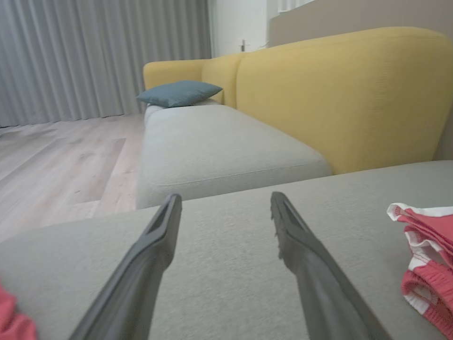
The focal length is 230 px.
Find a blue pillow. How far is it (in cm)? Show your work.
Pixel: (180, 92)
Opposite edges: (137, 97), (222, 90)
Span in pixels = sqrt((222 - 137)**2 + (97 - 90)**2) = 85 px
Actual span ~ 64.2 cm
Depth = focal length * actual span / span in pixels = 230 * 64.2 / 85 = 173.7 cm
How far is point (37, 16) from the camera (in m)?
2.682
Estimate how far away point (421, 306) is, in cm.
20.3
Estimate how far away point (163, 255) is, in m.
0.079
